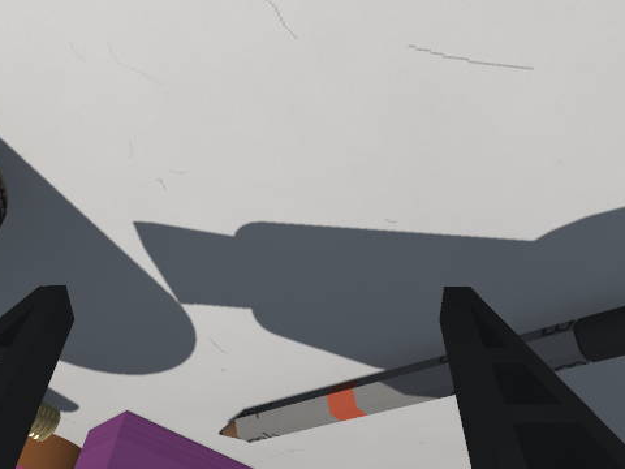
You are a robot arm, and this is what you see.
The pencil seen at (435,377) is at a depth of 17.0 centimeters.
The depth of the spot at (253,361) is 19.2 centimeters.
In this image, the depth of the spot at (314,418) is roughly 19.3 centimeters.
